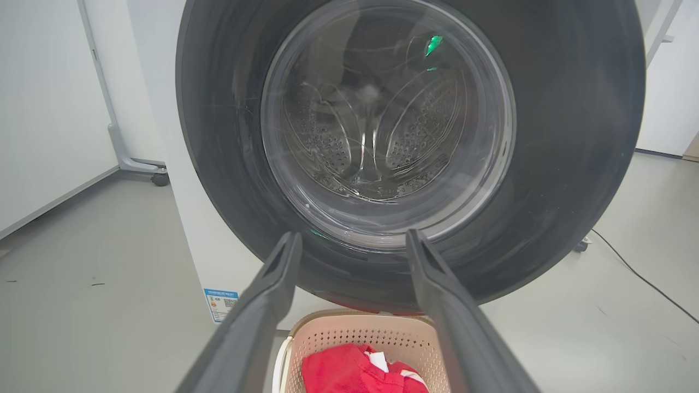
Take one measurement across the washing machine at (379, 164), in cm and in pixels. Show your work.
Actual span ≈ 50.6 cm
Opposite edges: (168, 164), (628, 164)
Span in the image = 628 − 168 = 460 px
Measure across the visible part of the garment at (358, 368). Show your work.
Actual span ≈ 19.1 cm
Opposite edges: (302, 368), (411, 368)
Span in the image = 411 − 302 = 109 px
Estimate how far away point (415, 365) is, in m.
0.494
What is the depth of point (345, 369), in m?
0.408
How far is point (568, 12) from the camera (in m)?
0.199
